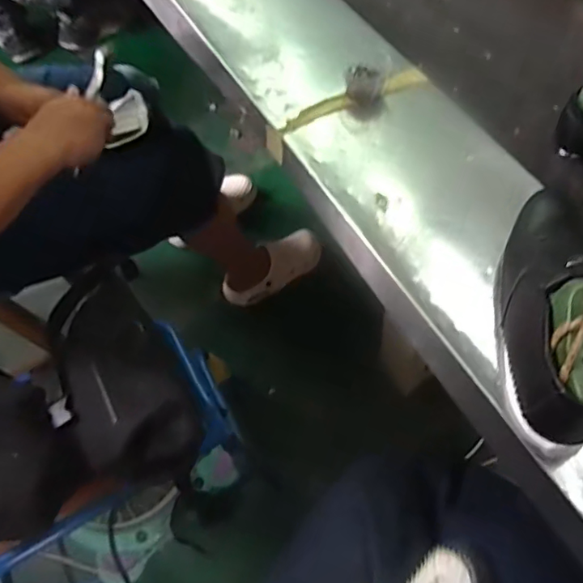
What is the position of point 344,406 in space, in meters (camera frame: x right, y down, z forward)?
(0.137, 0.271, 1.247)

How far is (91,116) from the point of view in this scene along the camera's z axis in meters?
0.732

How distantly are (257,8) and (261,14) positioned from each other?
0.023 m

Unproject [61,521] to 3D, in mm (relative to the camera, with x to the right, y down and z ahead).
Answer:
(-259, 267, 682)

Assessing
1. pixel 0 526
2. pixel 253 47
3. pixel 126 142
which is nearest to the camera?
pixel 0 526

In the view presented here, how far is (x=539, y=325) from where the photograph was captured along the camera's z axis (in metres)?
0.421

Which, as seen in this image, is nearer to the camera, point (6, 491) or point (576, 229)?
point (576, 229)

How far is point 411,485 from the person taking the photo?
1.877 ft

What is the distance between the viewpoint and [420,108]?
690mm

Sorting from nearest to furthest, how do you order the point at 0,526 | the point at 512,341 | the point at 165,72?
the point at 512,341 → the point at 0,526 → the point at 165,72

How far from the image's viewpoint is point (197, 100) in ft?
6.424

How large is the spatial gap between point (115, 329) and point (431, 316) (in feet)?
1.398

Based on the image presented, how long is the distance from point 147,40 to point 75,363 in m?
1.533

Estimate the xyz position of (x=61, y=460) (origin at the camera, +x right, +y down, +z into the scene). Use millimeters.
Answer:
(-256, 192, 668)

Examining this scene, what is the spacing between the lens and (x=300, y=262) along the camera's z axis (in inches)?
55.49

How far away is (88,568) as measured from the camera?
31.42 inches

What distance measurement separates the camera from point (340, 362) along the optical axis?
1.281 meters

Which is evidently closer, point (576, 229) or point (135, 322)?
point (576, 229)

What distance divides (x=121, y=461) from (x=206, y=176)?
568mm

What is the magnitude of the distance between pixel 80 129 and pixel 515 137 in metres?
0.585

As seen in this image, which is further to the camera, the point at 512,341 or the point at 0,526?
the point at 0,526

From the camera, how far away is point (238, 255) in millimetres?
1393

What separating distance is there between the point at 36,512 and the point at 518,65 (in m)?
0.878
